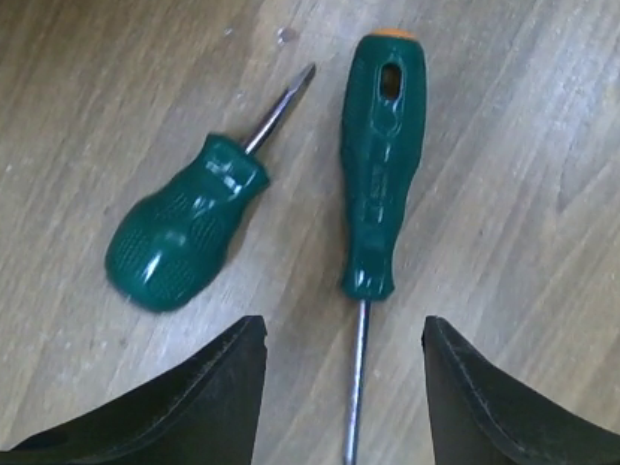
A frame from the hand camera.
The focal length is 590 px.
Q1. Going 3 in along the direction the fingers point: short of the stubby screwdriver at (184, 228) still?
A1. Nope.

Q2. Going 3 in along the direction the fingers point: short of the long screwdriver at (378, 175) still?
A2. Nope.

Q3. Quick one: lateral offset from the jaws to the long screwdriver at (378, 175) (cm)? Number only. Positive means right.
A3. 1.0

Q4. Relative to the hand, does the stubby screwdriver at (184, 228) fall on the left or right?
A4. left

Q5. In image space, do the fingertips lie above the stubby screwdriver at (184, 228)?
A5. Nope.

